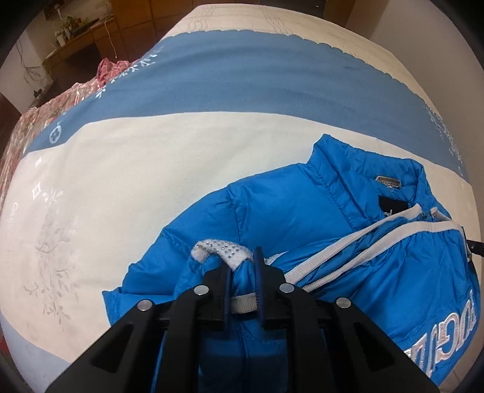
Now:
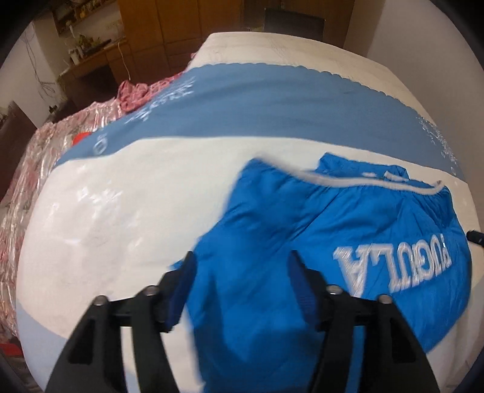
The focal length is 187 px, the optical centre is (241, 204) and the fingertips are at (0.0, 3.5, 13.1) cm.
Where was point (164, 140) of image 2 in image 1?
[113, 122]
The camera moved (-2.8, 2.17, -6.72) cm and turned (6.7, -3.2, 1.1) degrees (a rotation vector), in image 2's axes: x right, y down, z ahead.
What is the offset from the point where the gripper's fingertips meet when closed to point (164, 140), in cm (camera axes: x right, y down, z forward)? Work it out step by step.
Same point in image 1: (113, 122)
Lens distortion: too large to triangulate
Depth by eye ≈ 26.0 cm
Right of the camera ≈ -11.9 cm
Down from the camera ≈ -9.9 cm
From the fingertips = (right, down, depth) - fingertips = (-11.9, -9.9, 26.0) - (0.0, 3.5, 13.1) = (-11.9, -13.4, 12.9) cm
Would closing now pinch that exact spot? no
